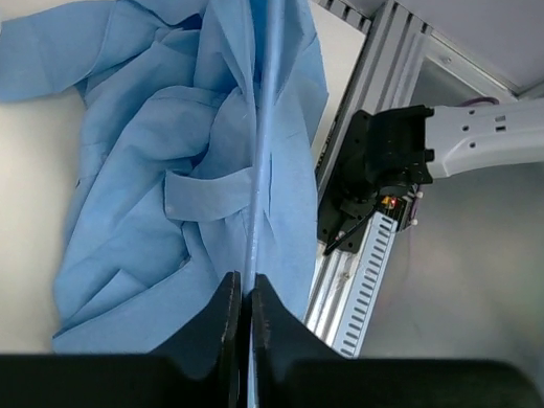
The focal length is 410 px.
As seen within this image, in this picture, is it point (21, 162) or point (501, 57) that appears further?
point (501, 57)

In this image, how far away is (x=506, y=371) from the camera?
0.04 meters

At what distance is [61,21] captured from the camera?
464mm

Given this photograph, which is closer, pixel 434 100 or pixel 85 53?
pixel 85 53

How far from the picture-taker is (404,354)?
74 mm

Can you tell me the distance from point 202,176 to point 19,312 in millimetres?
232

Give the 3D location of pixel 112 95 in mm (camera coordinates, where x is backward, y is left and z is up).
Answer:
(-411, 162, 110)

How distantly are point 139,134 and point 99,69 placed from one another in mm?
119

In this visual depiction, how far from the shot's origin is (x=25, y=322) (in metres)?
0.39

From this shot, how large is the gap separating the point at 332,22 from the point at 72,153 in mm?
416

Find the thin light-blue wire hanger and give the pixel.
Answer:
(264,129)

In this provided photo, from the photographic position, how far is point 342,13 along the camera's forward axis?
2.160ft

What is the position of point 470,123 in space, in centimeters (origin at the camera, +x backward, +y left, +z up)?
(-40.6, -19.1, 7.7)

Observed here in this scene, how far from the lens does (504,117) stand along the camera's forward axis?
394mm

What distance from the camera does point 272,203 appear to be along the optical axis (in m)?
0.38

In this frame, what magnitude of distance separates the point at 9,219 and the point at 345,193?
1.286 feet

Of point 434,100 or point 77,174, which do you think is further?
point 434,100

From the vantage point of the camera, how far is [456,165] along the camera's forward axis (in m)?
0.41
